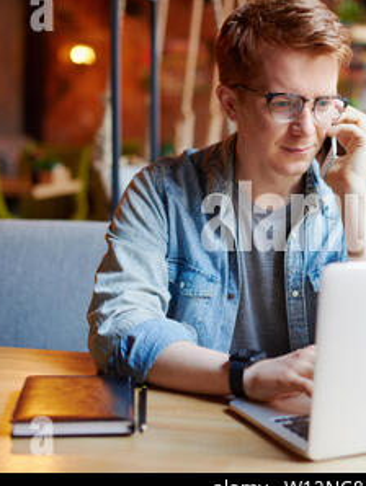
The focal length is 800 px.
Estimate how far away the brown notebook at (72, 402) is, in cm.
96.3
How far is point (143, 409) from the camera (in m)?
0.99
